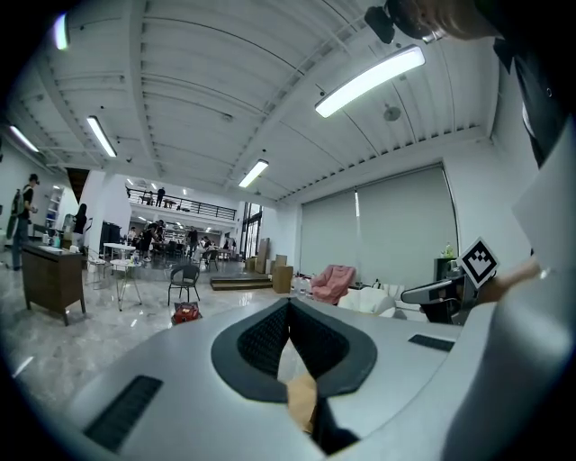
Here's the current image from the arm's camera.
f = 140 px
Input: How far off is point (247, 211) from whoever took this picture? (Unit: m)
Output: 5.24 m
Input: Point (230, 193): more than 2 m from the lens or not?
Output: yes
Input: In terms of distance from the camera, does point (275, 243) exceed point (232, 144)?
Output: yes
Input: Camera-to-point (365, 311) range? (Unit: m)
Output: 1.73 m
